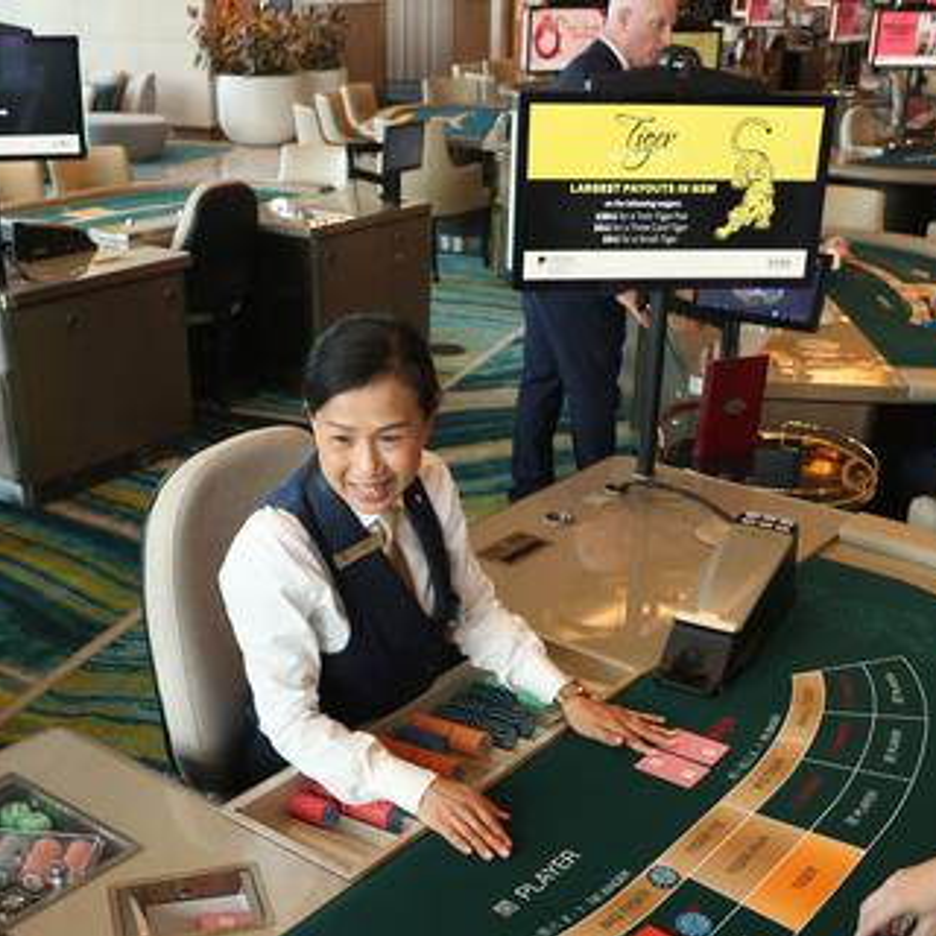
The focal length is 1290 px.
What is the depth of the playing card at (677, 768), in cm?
145.0
